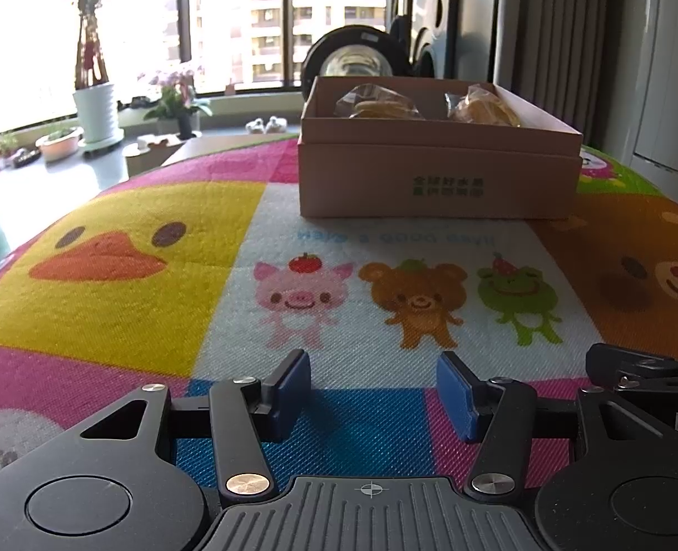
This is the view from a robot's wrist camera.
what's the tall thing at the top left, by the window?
a plant in a white pot
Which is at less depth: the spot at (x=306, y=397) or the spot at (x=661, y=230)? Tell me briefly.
The spot at (x=306, y=397) is closest.
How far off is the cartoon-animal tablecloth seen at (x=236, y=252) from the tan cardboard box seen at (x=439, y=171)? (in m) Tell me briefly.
About 0.137m, straight-line.
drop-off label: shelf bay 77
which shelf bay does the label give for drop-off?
bay 77
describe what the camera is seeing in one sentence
A gripper's jaws are open over a colorful cartoon-animal cloth, with an open pink box holding clear-wrapped items behind, and plants by a window.
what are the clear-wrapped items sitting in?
They are in the open pink box.
